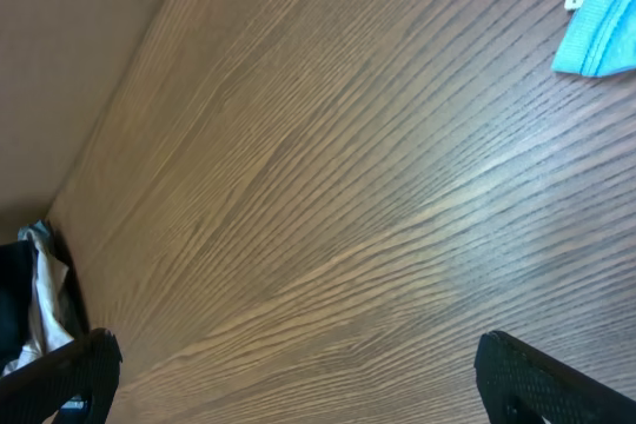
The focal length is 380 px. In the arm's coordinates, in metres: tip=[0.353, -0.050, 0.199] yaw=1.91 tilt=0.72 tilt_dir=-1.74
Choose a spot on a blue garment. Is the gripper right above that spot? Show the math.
Blue garment: pixel (621, 37)
Spot straight below the gripper: (483, 237)
Error right in the image ≈ 0.063 m
Error up in the image ≈ 0.110 m
Image right, in the arm's axes = (cos(yaw), sin(yaw)) = (cos(1.91), sin(1.91)) = (-0.333, 0.943)
Image up, in the arm's axes = (-sin(yaw), cos(yaw)) = (-0.943, -0.333)
Move = error right * image right + error up * image up = 0.063 * (-0.333, 0.943) + 0.110 * (-0.943, -0.333) = (-0.125, 0.023) m
Target = tip + move = (0.353, -0.050) + (-0.125, 0.023) = (0.228, -0.027) m
Distance to move = sqrt((-0.125)^2 + 0.023^2) = 0.127 m
Lined up (within 0.02 m)? 0.127 >= 0.02, so no
